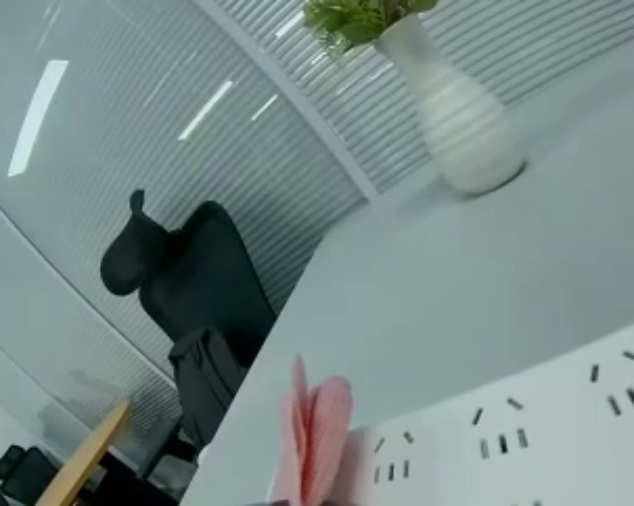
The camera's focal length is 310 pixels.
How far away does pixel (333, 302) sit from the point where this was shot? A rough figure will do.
about 39 centimeters

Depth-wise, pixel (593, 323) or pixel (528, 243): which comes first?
pixel (593, 323)

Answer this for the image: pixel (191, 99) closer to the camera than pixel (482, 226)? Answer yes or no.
no

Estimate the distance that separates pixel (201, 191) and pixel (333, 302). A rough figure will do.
about 68 centimeters

